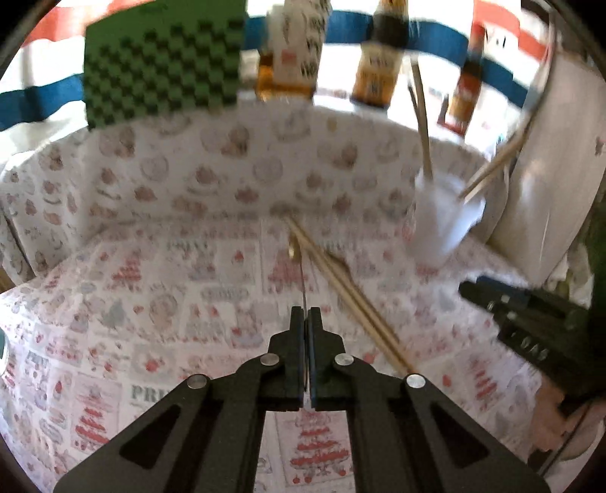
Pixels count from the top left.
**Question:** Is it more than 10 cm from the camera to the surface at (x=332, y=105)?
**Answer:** yes

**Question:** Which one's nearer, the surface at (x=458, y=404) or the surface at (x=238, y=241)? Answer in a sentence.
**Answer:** Of the surface at (x=458, y=404) and the surface at (x=238, y=241), the shallower in depth is the surface at (x=458, y=404).

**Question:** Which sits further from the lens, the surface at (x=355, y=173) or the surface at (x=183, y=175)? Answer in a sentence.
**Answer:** Between the surface at (x=183, y=175) and the surface at (x=355, y=173), the one lying at greater depth is the surface at (x=355, y=173).

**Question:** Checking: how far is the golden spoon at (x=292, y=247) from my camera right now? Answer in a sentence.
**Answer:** From the viewpoint of this photo, the golden spoon at (x=292, y=247) is 26.5 cm away.

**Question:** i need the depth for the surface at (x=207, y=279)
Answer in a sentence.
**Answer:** The z-distance from the camera to the surface at (x=207, y=279) is 21.6 cm.

